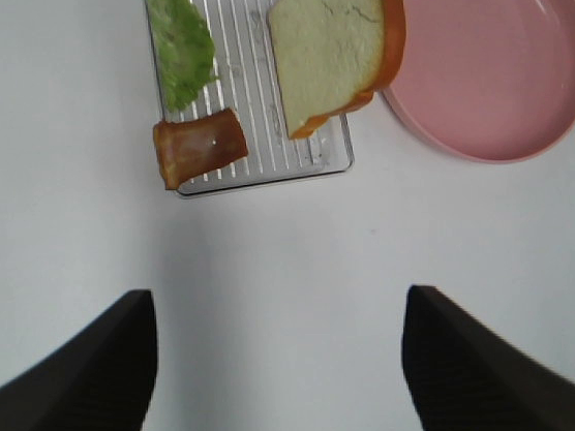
Q: How far off is the point at (468, 11) from whoever took this picture?
A: 46.1cm
Q: How far is the point at (318, 330) from me, looking through this camera?
A: 40.8cm
Q: Camera distance of the point at (277, 402)?
A: 39.6cm
Q: Compute the depth of the point at (318, 274) in camera coordinates.
A: 41.2cm
Q: Distance between the point at (277, 402) and the point at (343, 231) please
A: 14.1cm
Q: how far is the point at (269, 203) from the point at (318, 330) in real life
A: 10.7cm
Q: Looking at this photo, what's the depth of the point at (269, 203)?
A: 40.6cm
Q: Looking at this photo, what's the depth of the point at (343, 231)?
A: 42.0cm
